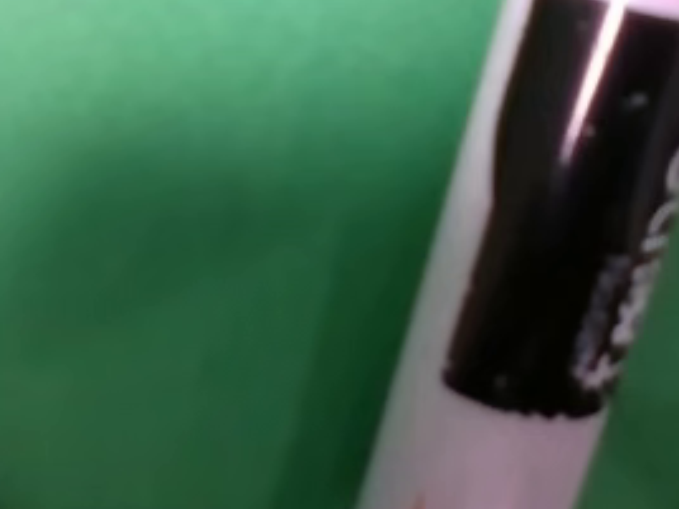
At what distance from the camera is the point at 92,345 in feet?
0.385

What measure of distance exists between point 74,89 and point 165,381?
0.079 feet

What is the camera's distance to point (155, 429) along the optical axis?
0.396ft

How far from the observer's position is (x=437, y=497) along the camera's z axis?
10.8 centimetres

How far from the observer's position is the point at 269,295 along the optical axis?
116mm

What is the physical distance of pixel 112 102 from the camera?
4.31 inches

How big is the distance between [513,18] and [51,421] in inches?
1.93

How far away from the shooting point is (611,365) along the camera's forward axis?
10.3 centimetres

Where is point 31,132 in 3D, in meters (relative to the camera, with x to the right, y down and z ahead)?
(-0.022, -0.009, 0.110)

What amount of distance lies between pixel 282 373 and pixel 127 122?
23 mm

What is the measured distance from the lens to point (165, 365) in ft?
0.388

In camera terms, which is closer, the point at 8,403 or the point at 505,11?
the point at 505,11

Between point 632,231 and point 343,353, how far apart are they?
0.096ft

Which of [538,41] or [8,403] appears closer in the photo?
[538,41]

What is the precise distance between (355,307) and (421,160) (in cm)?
1.3

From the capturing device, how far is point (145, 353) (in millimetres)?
118

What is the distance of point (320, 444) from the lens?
122 mm

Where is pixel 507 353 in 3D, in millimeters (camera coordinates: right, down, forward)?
(11, 6, 101)

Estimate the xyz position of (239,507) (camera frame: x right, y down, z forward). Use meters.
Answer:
(-0.008, 0.020, 0.124)

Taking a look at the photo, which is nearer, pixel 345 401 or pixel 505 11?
pixel 505 11

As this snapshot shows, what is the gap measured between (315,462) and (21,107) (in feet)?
0.119
